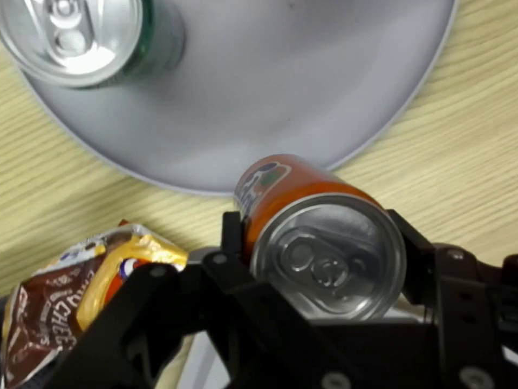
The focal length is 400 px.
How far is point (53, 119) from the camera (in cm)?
23.8
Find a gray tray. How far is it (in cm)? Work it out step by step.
Pixel: (297, 77)
Edges: (38, 97), (413, 97)
Apparent size = 413 - 38 = 375 px
Actual size ≈ 22.8 cm
Distance = focal length × actual size / apparent size = 400 × 22.8 / 375 = 24.3 cm
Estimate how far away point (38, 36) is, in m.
0.140
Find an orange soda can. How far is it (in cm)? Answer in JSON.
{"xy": [324, 243], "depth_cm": 14.1}
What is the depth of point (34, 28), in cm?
13.9
